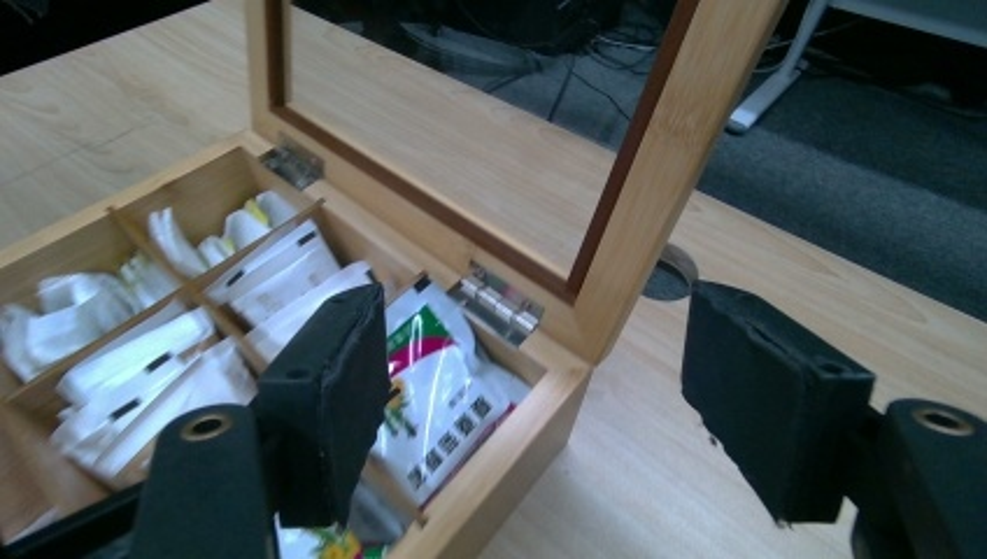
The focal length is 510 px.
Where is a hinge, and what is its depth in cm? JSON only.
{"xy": [494, 301], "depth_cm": 20.6}
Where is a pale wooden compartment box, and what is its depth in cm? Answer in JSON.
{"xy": [399, 220], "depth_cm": 22.9}
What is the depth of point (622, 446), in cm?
24.5
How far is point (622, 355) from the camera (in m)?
0.277
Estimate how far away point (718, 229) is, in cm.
33.8
